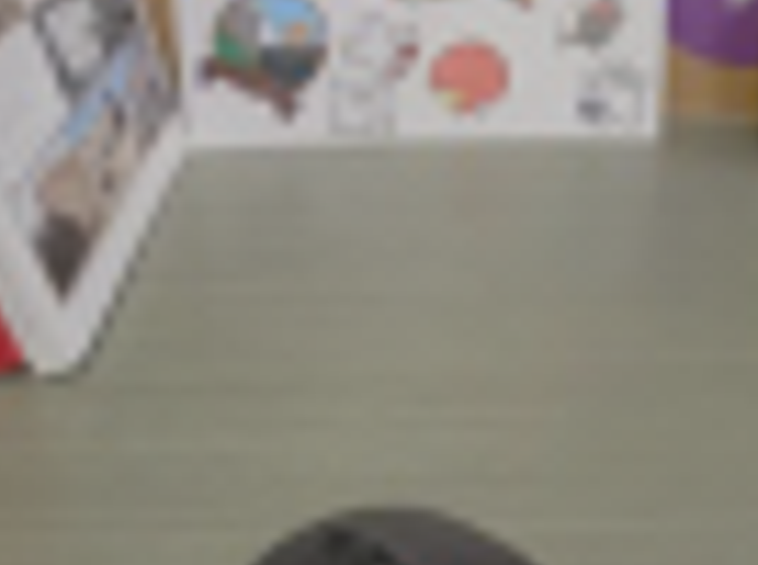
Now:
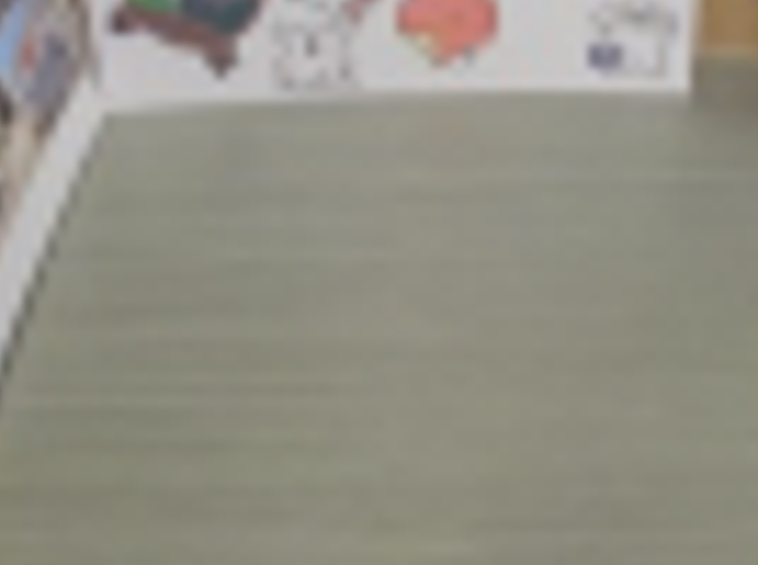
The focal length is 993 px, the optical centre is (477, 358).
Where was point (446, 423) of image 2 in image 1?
[479, 341]
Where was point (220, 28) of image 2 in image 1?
[288, 80]
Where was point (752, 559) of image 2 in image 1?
[725, 423]
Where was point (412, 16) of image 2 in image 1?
[442, 75]
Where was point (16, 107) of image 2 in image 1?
[127, 119]
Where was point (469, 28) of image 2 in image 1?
[486, 84]
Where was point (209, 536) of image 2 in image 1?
[291, 413]
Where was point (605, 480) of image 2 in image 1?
[605, 374]
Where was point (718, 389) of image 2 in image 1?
[690, 320]
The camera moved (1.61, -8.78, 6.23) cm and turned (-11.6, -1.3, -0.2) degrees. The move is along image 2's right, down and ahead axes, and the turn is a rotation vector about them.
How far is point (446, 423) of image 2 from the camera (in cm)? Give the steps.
Same point in image 1: (479, 341)
Lens distortion: small
Without the rotation = (479, 341) rotated by (11.6, 1.3, 0.2) degrees = (502, 136)
Shift in y = 136 - 423 = -287 px
Pixels from centre = 136 - 358 = -222 px
Depth = (focal length * move down - pixels from centre * move ahead) / shift = (993 * (-8.78) - (-222) * 6.23) / (-287) = (-8718.54 - (-1383.06)) / (-287) = -7335.48 / (-287) = 25.6 cm
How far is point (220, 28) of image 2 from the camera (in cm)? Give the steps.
Same point in image 1: (288, 80)
Lens distortion: too large to triangulate
Depth by eye ≈ 32.2 cm
